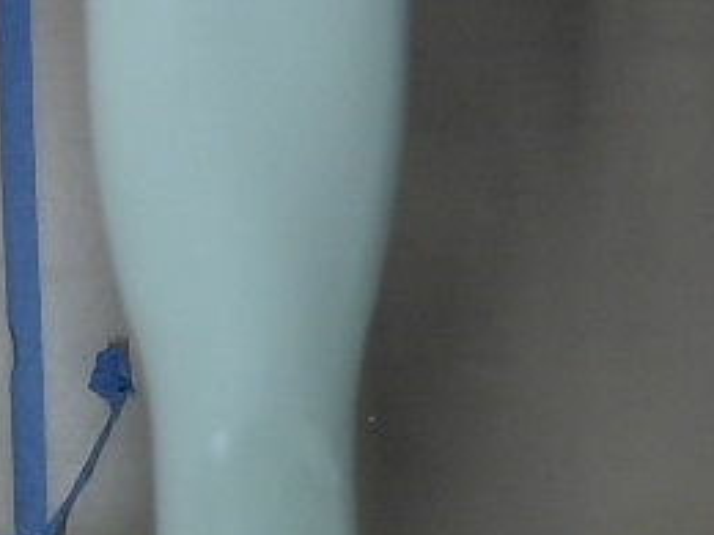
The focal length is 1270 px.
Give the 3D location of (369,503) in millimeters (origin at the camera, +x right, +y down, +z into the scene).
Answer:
(4, 71, 383)

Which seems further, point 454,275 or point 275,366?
point 454,275

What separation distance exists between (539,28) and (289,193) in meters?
0.229

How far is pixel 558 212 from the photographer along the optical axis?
37.3cm

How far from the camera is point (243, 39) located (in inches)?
5.85

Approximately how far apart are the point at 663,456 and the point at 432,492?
6.7cm

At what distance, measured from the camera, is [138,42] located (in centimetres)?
15.0

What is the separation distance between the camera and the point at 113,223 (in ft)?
0.508

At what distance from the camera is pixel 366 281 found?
6.18 inches

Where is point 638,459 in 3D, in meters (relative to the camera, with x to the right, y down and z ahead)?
(0.082, 0.057, 0.386)

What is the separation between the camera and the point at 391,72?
15.9 cm

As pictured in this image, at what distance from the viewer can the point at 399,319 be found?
0.374m

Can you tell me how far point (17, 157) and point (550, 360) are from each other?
16.5 centimetres

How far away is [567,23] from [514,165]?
0.041 metres

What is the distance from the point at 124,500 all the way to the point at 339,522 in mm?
242

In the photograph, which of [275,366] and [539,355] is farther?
[539,355]

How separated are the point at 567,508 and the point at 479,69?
131 mm

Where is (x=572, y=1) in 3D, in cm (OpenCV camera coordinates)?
(5.7, -7.2, 36.4)

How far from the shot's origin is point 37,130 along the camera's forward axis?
35.8cm

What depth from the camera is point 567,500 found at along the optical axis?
38.7 centimetres
